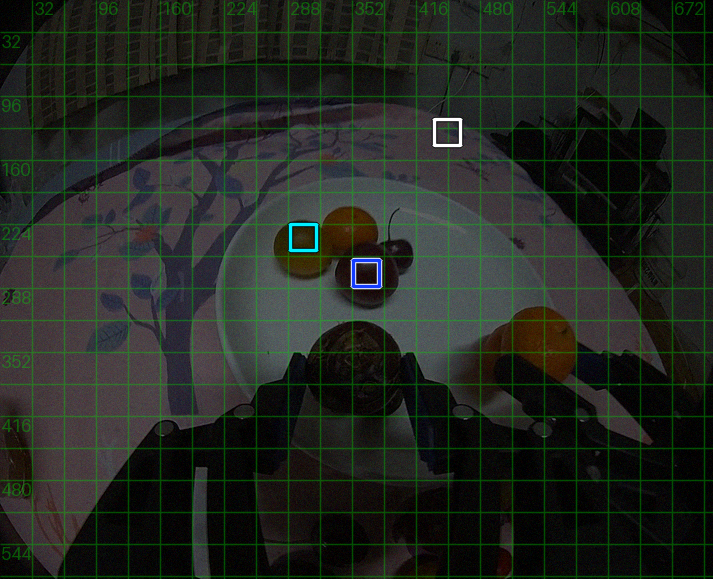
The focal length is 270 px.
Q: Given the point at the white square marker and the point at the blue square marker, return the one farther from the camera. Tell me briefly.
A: Probably the point at the white square marker.
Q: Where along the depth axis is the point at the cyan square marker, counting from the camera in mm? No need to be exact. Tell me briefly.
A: Approximately 175 millimeters.
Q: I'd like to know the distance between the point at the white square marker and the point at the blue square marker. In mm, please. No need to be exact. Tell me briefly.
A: Close to 508 millimeters.
